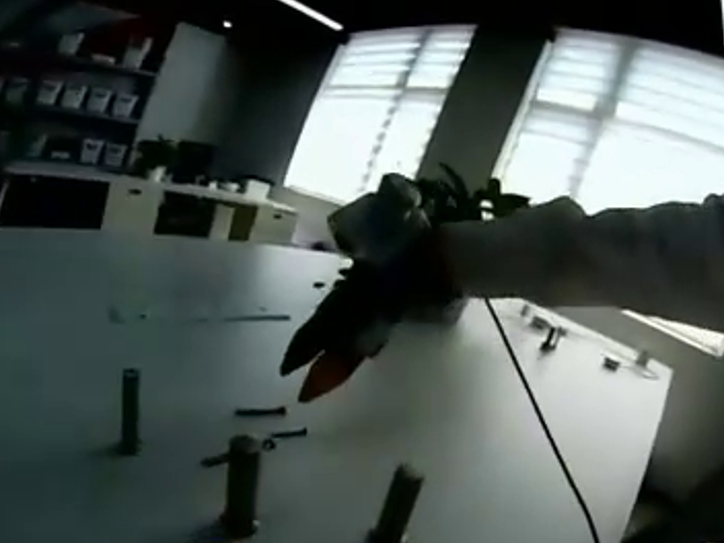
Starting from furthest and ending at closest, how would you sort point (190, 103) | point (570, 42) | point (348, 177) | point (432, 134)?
point (190, 103) → point (348, 177) → point (432, 134) → point (570, 42)

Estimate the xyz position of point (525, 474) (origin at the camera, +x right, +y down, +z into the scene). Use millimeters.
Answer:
(167, 210, 395)

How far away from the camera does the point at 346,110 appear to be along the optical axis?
4038mm

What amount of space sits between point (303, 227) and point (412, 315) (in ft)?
10.658

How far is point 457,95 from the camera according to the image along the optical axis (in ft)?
10.109

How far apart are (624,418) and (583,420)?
0.525ft

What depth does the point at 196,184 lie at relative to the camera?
354.6 centimetres

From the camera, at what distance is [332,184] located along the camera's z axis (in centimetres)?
398.9

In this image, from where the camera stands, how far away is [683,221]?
0.915 ft

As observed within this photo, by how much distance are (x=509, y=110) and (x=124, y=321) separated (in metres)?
2.851

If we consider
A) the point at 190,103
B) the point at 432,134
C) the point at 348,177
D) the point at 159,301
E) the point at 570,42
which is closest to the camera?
the point at 159,301

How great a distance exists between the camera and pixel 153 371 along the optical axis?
1.346 ft

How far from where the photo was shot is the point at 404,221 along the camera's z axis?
0.363m

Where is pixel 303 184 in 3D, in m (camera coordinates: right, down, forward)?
(-0.602, -0.876, 4.282)

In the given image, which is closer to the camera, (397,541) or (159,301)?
(397,541)

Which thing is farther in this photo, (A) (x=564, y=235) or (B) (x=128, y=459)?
(A) (x=564, y=235)

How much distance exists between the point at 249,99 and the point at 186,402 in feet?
18.276

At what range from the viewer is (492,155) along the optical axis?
9.202 feet

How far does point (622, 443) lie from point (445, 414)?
0.312m

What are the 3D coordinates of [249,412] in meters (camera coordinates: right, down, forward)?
(-0.110, 0.126, 0.386)

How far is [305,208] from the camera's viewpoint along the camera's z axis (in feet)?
13.530

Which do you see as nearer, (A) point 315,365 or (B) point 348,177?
(A) point 315,365

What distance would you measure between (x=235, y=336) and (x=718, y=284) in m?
0.548
